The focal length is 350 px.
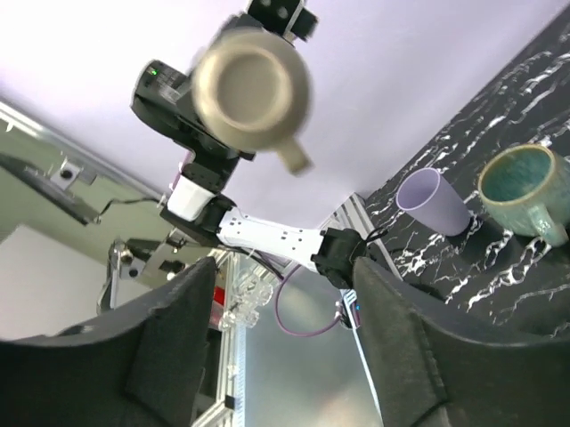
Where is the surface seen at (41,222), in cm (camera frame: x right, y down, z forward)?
(-176.5, 3.9, 246.3)

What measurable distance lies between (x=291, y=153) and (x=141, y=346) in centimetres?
13.5

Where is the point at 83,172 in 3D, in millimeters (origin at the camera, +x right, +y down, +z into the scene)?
(-462, -102, 778)

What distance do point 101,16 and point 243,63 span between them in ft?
2.159

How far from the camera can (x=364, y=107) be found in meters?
0.780

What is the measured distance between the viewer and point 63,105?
0.726 metres

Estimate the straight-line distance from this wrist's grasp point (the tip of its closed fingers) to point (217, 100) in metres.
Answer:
0.086

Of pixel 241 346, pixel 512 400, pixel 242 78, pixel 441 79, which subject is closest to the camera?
pixel 512 400

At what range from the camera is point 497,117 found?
2.069 feet

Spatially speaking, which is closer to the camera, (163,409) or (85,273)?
(163,409)

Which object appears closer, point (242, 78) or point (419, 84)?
point (242, 78)

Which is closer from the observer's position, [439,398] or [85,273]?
[439,398]

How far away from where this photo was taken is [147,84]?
33.8 centimetres

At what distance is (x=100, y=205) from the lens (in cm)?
91.8

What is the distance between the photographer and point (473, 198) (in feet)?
1.890

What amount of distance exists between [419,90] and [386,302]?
786 millimetres

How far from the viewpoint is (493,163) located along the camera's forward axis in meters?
0.471

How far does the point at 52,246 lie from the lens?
2488 mm

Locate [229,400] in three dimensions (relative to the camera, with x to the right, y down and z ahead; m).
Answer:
(-0.141, 0.436, 0.822)

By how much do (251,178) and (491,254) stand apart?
1.777 feet

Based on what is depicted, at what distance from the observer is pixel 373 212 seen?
2.566 feet

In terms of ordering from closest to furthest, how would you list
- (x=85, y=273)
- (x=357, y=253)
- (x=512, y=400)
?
1. (x=512, y=400)
2. (x=357, y=253)
3. (x=85, y=273)

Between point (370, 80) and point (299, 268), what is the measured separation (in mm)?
481

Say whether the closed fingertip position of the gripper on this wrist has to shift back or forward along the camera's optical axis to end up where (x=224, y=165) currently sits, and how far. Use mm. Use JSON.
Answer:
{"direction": "forward", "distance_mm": 274}

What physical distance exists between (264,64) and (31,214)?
2.882 m

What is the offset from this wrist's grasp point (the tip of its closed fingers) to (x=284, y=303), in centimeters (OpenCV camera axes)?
(-0.8, 19.7, 72.3)

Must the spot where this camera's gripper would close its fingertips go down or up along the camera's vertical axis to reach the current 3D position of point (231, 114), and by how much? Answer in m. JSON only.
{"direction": "up", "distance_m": 0.070}
